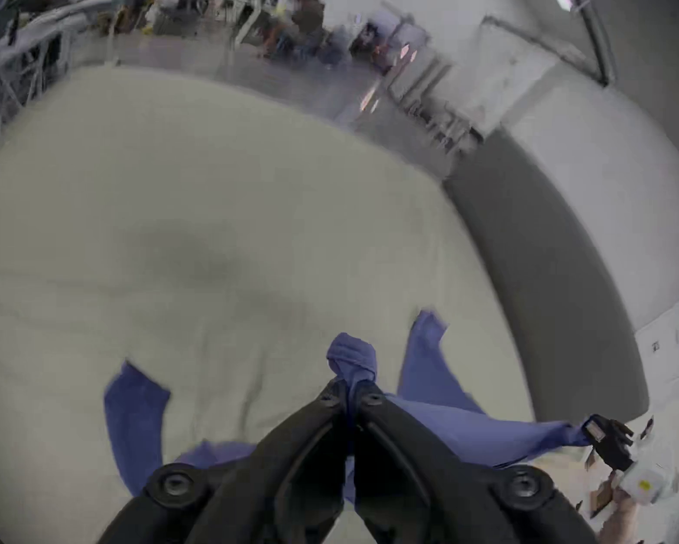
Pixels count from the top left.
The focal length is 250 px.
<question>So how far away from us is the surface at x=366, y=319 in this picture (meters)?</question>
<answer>0.521m.</answer>
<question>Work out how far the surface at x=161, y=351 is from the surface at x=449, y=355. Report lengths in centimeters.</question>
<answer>64.8cm.</answer>
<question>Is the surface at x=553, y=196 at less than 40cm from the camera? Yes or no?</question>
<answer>No.</answer>
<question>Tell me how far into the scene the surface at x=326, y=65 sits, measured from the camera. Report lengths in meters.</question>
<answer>4.061m.</answer>
